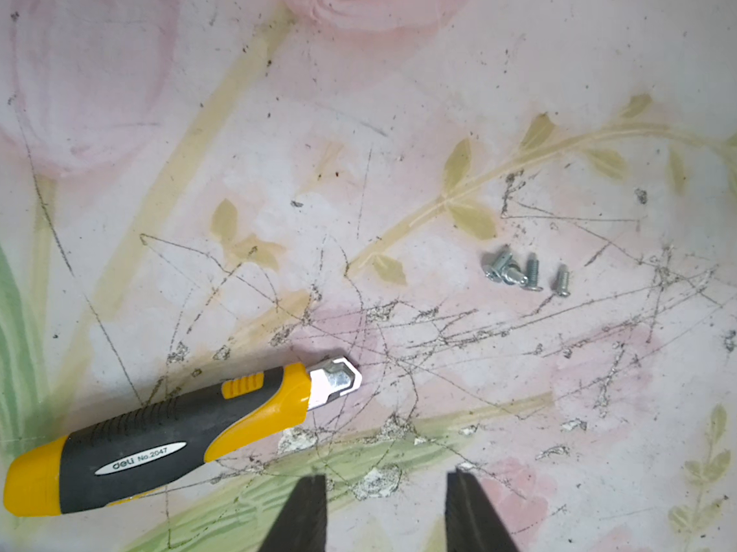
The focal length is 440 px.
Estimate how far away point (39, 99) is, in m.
0.18
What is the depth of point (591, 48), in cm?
22.1
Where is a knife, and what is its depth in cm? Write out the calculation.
Position in the image: (177, 441)
Endpoints: (168, 399), (193, 470)
Size in the image = sqrt((193 - 168)**2 + (470 - 399)**2) = 75 px
Real size ~ 3.3 cm
Depth = focal length * real size / size in the image = 440 * 3.3 / 75 = 19.4 cm
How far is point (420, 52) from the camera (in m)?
0.21
